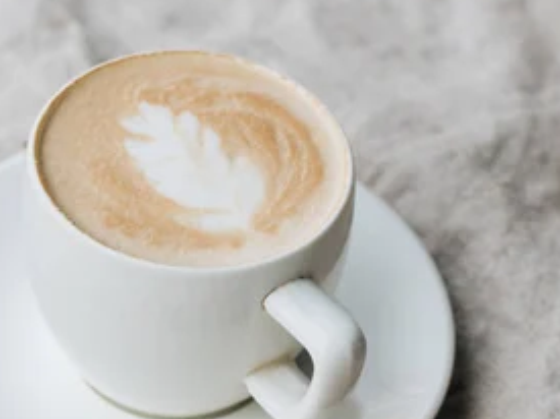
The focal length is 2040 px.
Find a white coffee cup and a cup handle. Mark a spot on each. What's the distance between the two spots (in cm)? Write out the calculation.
White coffee cup: at (198, 318), depth ≈ 52.8 cm
Cup handle: at (322, 348), depth ≈ 51.6 cm
Difference in the image plane ≈ 3.2 cm
Depth difference = 52.8 - 51.6 = 1.2 cm
Total distance = sqrt(difference in the image plane^2 + depth difference^2) = sqrt(3.2^2 + 1.2^2) = 3.4 cm
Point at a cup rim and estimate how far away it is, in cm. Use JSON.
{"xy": [184, 267], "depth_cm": 52.3}
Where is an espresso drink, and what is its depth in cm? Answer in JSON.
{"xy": [194, 157], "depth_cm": 55.1}
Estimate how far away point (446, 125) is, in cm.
70.7
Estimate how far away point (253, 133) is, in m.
0.56
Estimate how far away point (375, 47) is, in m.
0.74
